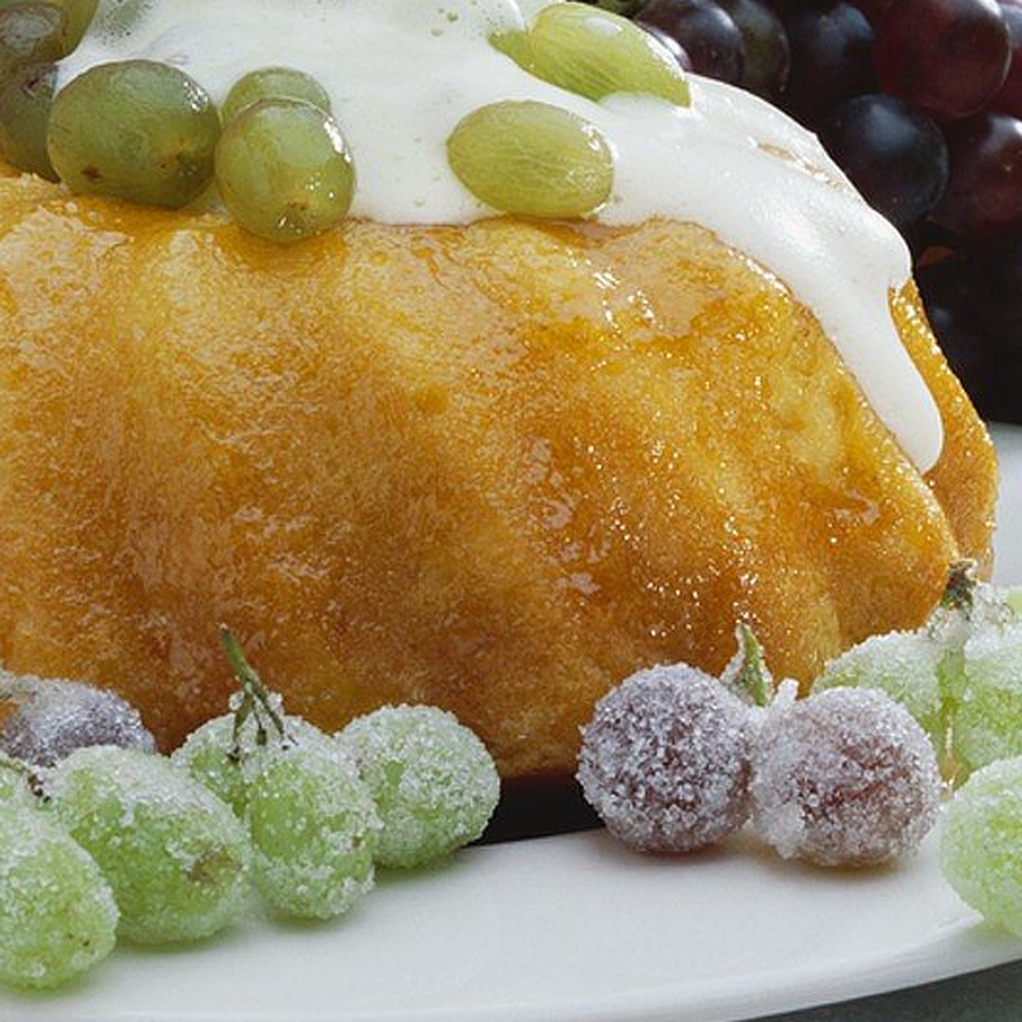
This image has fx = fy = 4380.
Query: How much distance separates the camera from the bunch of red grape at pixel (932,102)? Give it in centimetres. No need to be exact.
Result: 69 cm
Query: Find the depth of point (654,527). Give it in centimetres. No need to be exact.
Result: 56 cm
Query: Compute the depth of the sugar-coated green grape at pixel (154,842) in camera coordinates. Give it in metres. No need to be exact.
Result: 0.49 m
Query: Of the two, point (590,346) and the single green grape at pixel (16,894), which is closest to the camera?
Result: The single green grape at pixel (16,894)
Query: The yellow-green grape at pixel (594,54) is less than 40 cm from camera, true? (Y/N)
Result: N
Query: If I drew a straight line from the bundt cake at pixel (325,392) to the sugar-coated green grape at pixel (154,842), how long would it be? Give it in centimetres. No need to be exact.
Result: 8 cm
